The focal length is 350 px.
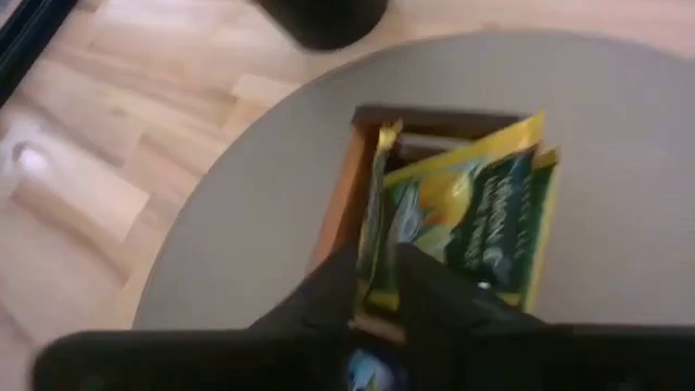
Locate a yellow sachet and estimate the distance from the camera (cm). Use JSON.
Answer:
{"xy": [378, 235], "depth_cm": 13.9}

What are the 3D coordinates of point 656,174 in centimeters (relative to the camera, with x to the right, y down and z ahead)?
(14.1, -1.0, 15.8)

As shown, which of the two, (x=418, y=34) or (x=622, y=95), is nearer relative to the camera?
(x=622, y=95)

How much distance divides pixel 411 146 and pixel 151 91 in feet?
0.89

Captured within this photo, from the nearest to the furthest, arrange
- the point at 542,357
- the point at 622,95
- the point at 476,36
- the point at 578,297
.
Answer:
the point at 542,357 < the point at 578,297 < the point at 622,95 < the point at 476,36

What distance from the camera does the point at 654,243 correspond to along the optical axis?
0.490ft

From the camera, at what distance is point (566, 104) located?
0.599 feet

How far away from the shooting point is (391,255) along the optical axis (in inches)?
5.16

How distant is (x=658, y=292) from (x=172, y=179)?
293 millimetres

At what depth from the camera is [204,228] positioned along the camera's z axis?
239mm

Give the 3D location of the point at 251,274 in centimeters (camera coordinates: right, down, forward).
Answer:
(-5.6, 4.7, 21.4)

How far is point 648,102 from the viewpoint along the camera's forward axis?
0.17 m

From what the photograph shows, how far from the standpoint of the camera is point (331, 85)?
0.798ft

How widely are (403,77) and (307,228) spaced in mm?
113

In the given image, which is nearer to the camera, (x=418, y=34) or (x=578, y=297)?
(x=578, y=297)

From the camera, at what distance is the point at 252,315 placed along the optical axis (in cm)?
20.5

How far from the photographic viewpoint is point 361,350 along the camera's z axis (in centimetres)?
14.0

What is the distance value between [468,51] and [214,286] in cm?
21.4
